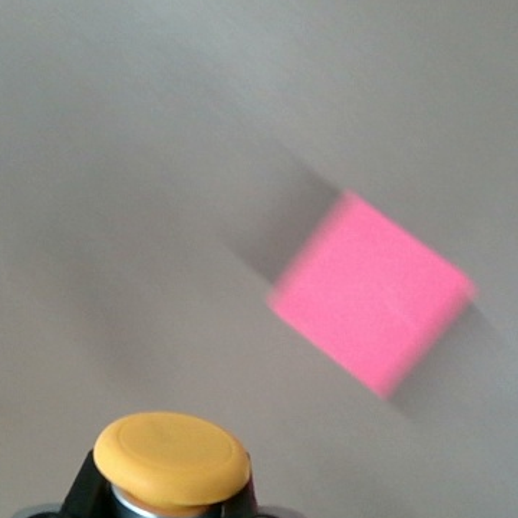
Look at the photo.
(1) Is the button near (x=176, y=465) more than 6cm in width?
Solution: No.
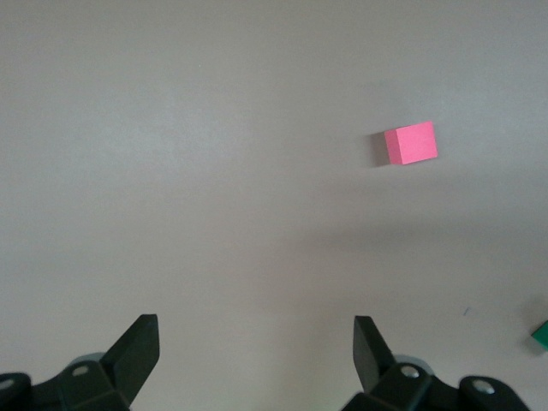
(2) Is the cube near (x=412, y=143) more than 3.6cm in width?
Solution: Yes.
